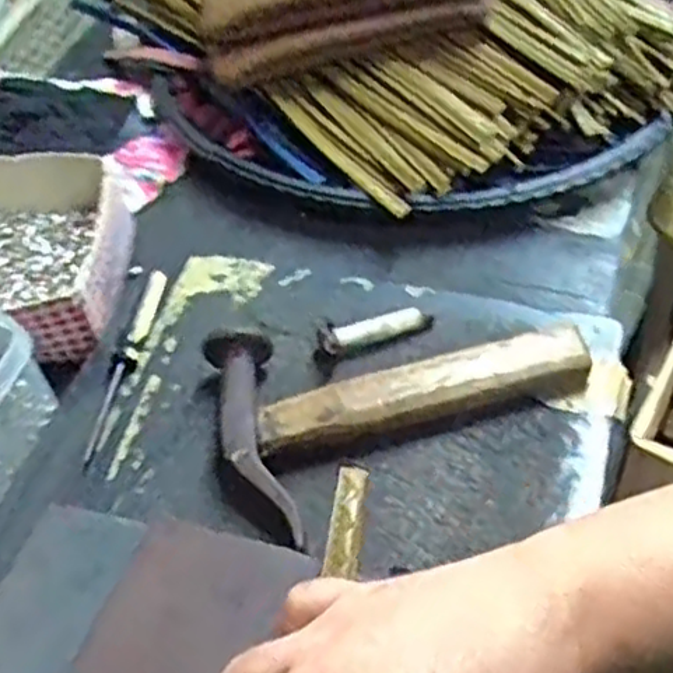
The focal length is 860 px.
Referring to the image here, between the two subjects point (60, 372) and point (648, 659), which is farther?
point (60, 372)

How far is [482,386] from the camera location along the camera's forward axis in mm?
446

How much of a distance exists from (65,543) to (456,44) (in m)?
0.417

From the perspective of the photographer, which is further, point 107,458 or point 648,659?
point 107,458

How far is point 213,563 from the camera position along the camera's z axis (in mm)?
330

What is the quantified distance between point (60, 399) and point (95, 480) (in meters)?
0.069

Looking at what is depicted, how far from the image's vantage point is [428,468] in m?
0.447

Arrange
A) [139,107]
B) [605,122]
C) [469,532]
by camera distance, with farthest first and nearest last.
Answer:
[139,107]
[605,122]
[469,532]

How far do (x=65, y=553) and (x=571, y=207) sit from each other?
0.382 m

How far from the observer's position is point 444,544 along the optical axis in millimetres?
421

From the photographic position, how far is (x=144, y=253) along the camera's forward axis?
611 millimetres

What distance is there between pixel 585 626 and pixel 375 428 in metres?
0.219

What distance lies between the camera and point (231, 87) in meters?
0.633

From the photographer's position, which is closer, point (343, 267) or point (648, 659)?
point (648, 659)

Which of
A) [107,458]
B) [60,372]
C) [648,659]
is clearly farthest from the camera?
[60,372]

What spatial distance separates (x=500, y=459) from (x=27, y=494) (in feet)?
0.828

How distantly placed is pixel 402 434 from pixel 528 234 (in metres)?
0.187

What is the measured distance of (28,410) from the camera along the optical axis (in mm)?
509

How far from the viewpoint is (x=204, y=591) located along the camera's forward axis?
322mm

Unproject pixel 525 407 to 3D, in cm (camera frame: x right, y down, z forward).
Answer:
(10.2, 3.8, 45.9)

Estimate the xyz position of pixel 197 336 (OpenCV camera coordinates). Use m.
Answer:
(-0.082, 0.000, 0.518)

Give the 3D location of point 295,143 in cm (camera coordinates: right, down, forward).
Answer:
(-2.8, -13.7, 61.1)

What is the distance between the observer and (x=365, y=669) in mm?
245
